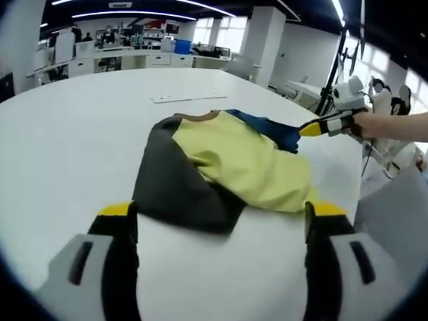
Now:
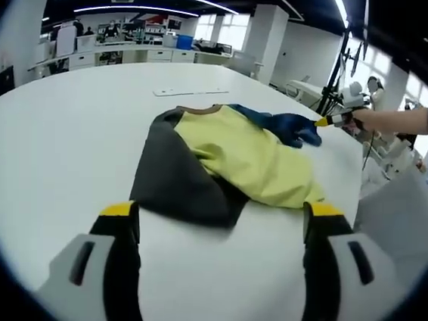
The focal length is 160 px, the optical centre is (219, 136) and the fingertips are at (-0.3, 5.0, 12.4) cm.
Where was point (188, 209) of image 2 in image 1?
[186, 215]
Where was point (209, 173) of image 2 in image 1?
[206, 180]
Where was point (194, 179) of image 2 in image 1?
[192, 187]
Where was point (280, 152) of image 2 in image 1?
[277, 157]
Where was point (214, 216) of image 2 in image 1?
[212, 222]
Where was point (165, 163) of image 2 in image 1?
[163, 172]
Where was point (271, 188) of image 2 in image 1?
[268, 193]
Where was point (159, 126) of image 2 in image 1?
[158, 135]
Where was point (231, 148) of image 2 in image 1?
[228, 155]
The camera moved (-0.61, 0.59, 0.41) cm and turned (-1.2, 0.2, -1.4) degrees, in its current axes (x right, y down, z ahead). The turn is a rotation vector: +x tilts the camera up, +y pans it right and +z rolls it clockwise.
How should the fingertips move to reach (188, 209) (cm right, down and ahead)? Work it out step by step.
Match in image 1: (186, 215)
Lens distortion: too large to triangulate
Estimated depth ~ 16.1 cm
Right of the camera ~ -3.4 cm
Down from the camera ~ 8.1 cm
From the fingertips = (right, down, depth) - fingertips = (-3.4, 8.1, 16.1) - (-0.3, 5.0, 12.4) = (-3.1, 3.1, 3.7) cm
Between the fingers? no
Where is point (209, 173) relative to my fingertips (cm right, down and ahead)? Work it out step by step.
Match in image 1: (206, 180)
Lens distortion: small
Corrected for the turn = (206, 180) rotated by (1.2, -0.2, 1.4) degrees = (204, 176)
Disparity in x = 204 - 209 = -5 px, too small to triangulate
Estimated depth ~ 21.9 cm
Right of the camera = (x - centre x) * depth / focal length = (209 - 219) * 21.9 / 160 = -1.4 cm
Down from the camera = (y - centre y) * depth / focal length = (173 - 136) * 21.9 / 160 = 5.1 cm
From the fingertips = (right, down, depth) - fingertips = (-1.4, 5.1, 21.9) - (-0.3, 5.0, 12.4) = (-1.1, 0.1, 9.5) cm
Between the fingers? no
